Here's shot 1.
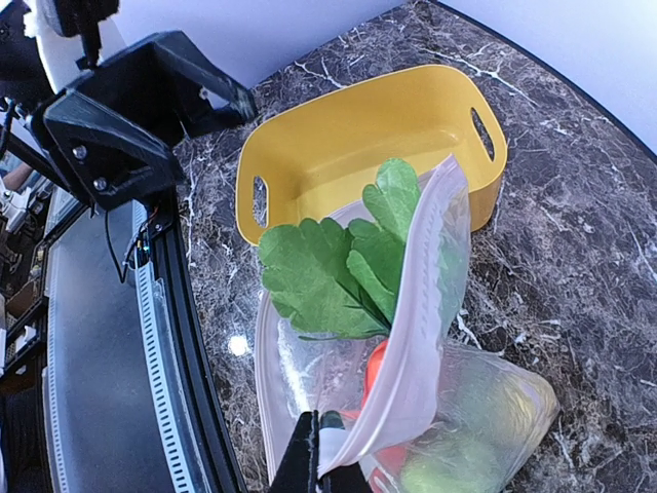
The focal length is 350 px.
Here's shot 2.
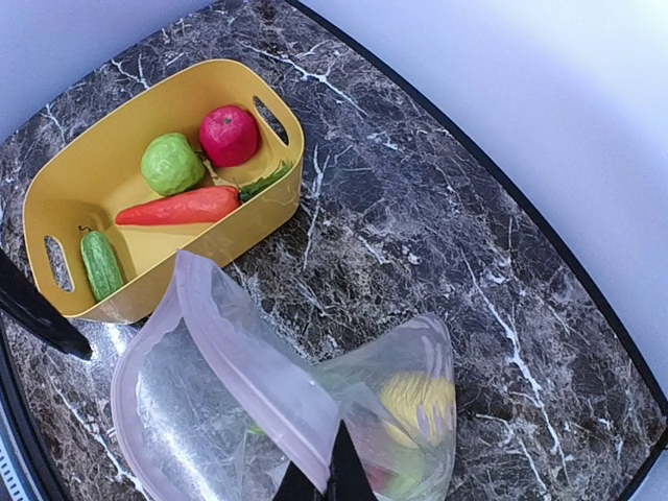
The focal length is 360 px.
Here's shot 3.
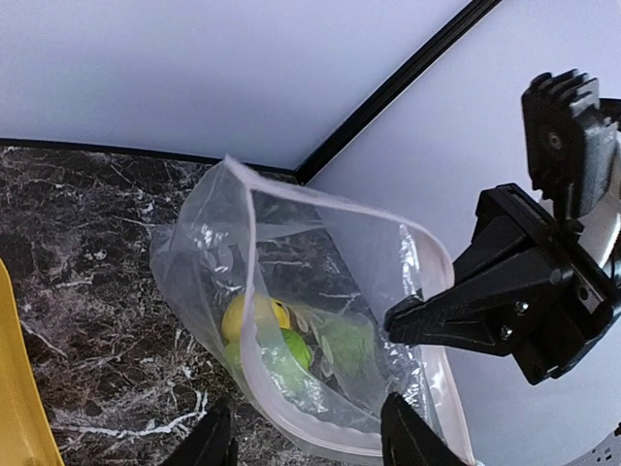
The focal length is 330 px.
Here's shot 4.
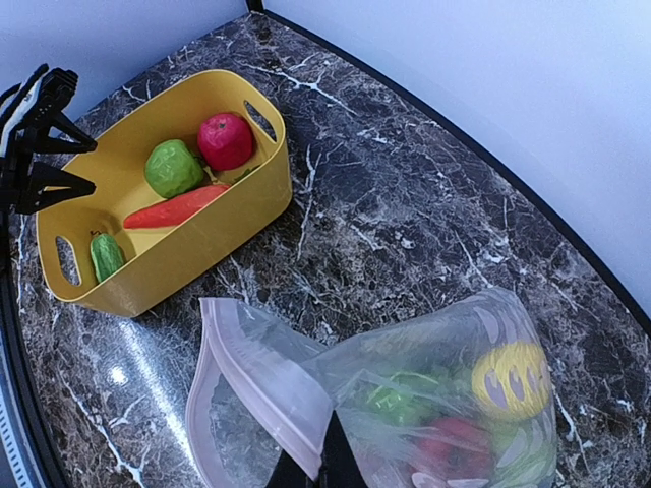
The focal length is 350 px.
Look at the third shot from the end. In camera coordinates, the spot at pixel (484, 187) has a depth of 43.3 cm.
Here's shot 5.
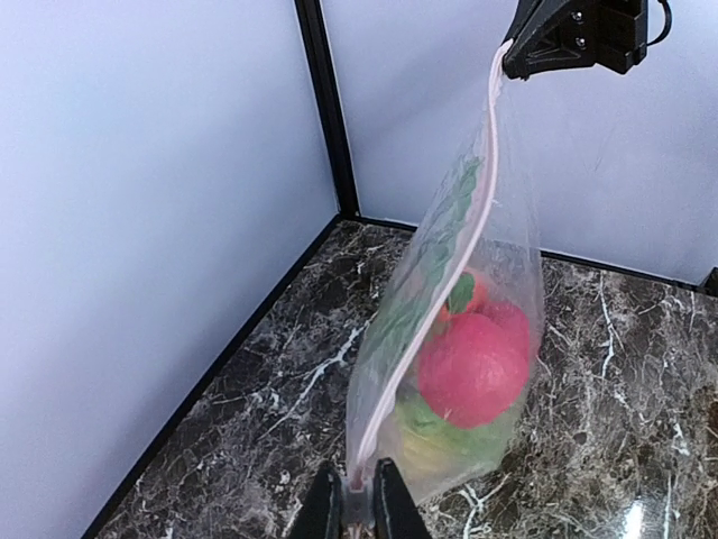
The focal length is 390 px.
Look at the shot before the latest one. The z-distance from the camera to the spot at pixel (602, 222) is 32.9 cm.
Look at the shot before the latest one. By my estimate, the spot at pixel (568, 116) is 29.9 cm from the camera.
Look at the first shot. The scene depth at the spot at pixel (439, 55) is 55.9 cm.
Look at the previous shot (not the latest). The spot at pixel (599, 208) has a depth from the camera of 32.3 cm.
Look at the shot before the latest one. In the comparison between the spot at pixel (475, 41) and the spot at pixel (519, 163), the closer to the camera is the spot at pixel (475, 41).
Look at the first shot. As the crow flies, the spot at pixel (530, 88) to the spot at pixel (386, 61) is 27.7 cm.
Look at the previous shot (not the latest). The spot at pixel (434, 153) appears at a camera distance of 43.9 cm.
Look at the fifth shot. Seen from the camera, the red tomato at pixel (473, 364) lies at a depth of 22.4 cm.
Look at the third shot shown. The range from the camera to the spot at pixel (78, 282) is 29.8 cm.
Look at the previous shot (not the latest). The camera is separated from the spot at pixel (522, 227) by 37.8 cm.
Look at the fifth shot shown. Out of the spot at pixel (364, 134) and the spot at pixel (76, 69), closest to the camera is the spot at pixel (76, 69).
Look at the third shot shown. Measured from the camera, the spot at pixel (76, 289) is 29.1 cm away.
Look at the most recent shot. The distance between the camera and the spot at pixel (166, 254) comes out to 43.5 cm.
